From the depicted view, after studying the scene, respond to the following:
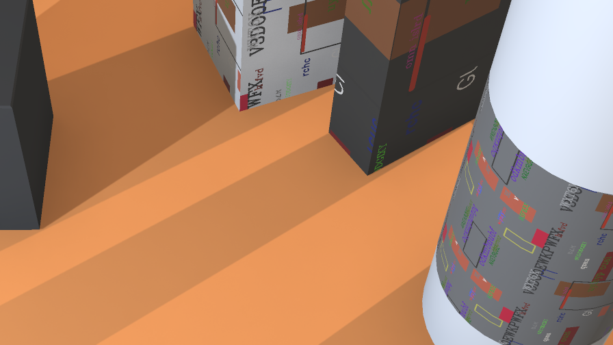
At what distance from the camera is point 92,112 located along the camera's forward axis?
1.878ft

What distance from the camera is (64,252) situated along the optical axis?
517mm

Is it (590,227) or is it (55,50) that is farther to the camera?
(55,50)

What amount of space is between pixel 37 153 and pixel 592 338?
0.273 meters

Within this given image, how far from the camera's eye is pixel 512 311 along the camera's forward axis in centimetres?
43.7

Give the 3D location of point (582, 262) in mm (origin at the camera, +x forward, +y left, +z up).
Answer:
(399, -104, -34)

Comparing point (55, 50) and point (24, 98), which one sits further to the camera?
point (55, 50)

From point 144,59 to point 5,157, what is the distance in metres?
0.141

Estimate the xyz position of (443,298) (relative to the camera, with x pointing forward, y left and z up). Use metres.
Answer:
(0.475, -0.061, -0.056)

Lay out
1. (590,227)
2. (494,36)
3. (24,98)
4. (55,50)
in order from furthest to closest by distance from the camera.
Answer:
1. (55,50)
2. (494,36)
3. (24,98)
4. (590,227)

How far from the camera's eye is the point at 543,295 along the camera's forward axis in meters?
0.421

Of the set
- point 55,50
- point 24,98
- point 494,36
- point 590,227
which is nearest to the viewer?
point 590,227

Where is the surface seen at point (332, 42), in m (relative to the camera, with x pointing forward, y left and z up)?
(0.567, -0.014, 0.070)

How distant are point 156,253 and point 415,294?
0.128m

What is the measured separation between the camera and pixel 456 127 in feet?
1.911

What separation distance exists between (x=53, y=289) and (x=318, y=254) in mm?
129

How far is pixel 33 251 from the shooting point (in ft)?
1.694

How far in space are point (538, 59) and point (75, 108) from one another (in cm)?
30.4

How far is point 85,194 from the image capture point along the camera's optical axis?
539 mm

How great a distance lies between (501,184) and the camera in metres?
0.394

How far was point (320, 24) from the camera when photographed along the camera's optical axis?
552 millimetres

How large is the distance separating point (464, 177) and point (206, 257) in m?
0.152

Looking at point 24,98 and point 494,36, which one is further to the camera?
point 494,36
